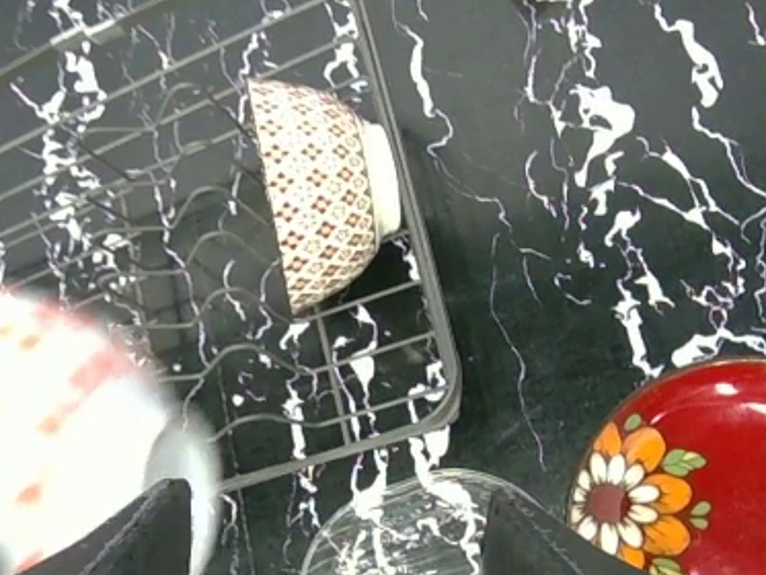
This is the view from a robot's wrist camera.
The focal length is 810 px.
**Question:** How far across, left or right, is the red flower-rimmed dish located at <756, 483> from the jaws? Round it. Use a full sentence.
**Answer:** In the left-right direction, the red flower-rimmed dish located at <756, 483> is displaced from the claw by 20 cm right.

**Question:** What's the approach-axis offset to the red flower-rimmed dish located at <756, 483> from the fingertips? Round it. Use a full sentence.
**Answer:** The remaining forward travel before the fingers are even with the red flower-rimmed dish located at <756, 483> is 13 cm.

